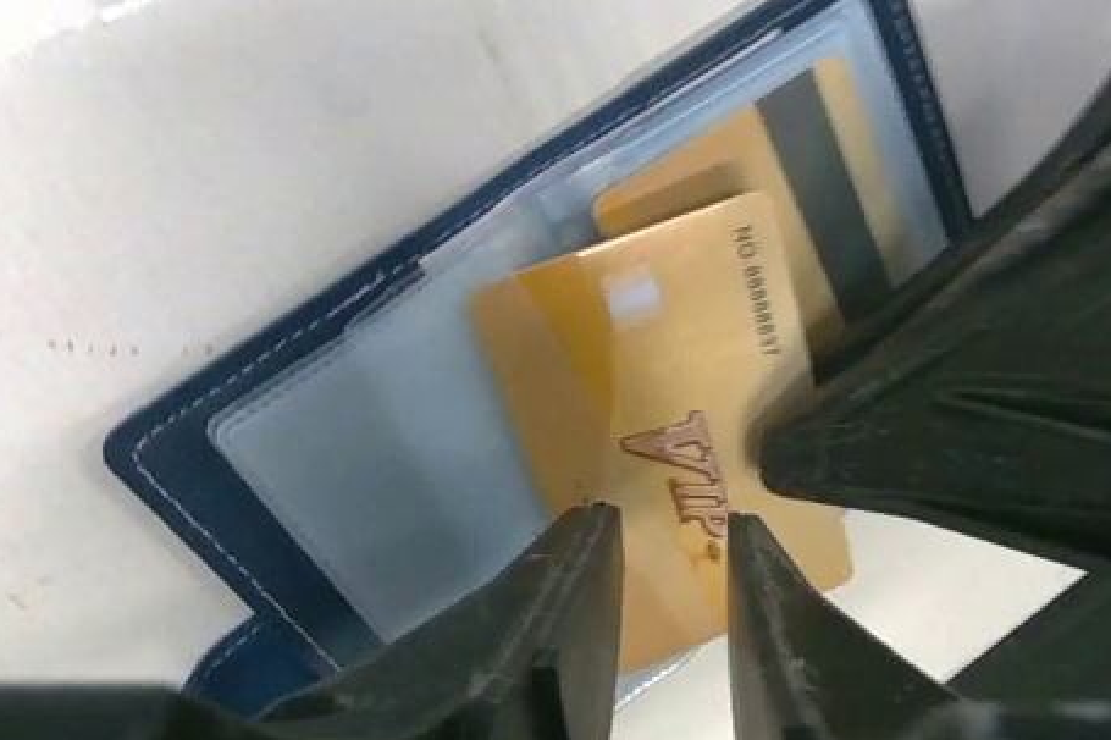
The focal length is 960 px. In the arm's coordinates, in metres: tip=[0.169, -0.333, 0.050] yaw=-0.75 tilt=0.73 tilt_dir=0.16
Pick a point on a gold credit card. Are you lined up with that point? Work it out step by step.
Gold credit card: at (799, 147)
Spot straight below the gripper: (600, 463)
Gap right in the picture ≈ 0.044 m
Gap up in the picture ≈ 0.054 m
Picture right, in the arm's axes = (cos(yaw), sin(yaw)) = (cos(-0.75), sin(-0.75)) = (0.732, -0.682)
Picture up, in the arm's axes = (-sin(yaw), cos(yaw)) = (0.682, 0.732)
Move = gap right × picture right + gap up × picture up = 0.044 × (0.732, -0.682) + 0.054 × (0.682, 0.732) = (0.069, 0.010) m
Goal = tip + move = (0.169, -0.333) + (0.069, 0.010) = (0.238, -0.323) m
Distance to move = √(0.069² + 0.010²) = 0.070 m
Lined up (within 0.02 m)? 0.070 ≥ 0.02, so no
